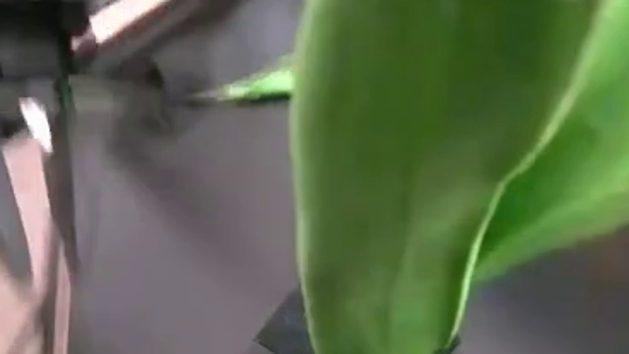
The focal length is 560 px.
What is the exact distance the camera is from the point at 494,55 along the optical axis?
5.9cm

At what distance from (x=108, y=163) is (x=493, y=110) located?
1.728 ft

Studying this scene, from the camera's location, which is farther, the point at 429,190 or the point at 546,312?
the point at 546,312

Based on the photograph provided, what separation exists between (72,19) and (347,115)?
0.198 metres

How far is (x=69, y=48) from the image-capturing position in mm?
240

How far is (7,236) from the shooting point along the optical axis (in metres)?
0.207

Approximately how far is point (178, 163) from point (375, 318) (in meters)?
0.435

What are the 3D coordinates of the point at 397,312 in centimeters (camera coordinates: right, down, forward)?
(1.1, 1.8, 7.3)

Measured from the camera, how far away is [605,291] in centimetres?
27.2

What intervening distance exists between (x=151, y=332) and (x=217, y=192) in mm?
120

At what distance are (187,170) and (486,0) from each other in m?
0.438

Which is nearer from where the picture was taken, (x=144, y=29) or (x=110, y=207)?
(x=110, y=207)

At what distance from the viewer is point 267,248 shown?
0.381 m

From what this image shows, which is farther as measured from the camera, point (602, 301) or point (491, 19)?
point (602, 301)

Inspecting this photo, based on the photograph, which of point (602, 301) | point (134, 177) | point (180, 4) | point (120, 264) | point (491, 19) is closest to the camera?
point (491, 19)

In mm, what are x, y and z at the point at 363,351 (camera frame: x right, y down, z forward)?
(7, 24, 75)

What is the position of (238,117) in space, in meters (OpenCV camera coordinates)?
(-0.067, -0.052, 0.491)

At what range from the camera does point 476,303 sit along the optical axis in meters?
0.295

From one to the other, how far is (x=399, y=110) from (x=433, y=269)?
22mm

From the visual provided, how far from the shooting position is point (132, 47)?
0.655 meters

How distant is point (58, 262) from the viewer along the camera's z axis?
0.473 metres

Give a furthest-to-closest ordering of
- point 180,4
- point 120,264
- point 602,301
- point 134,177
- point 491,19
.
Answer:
point 180,4 → point 134,177 → point 120,264 → point 602,301 → point 491,19

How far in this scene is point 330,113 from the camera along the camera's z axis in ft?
0.209
